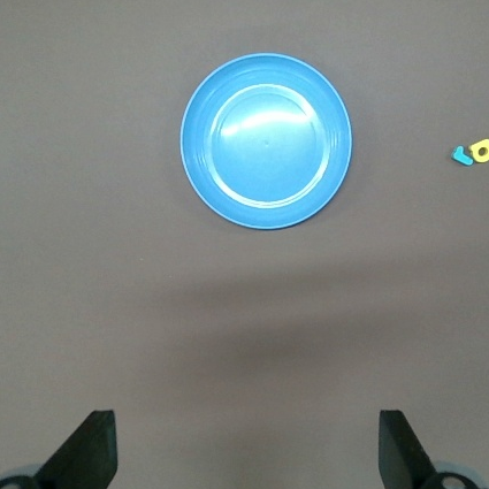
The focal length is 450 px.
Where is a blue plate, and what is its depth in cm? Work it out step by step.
Position in the image: (265, 142)
Endpoints: (205, 79), (327, 202)
Size in the image = sqrt((327 - 205)^2 + (202 - 79)^2) = 173 px
Real size ≈ 19.8 cm
Depth = focal length * real size / size in the image = 450 * 19.8 / 173 = 51.5 cm
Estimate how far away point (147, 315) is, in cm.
57.5
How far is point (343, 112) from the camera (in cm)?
50.8
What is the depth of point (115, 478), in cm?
61.6
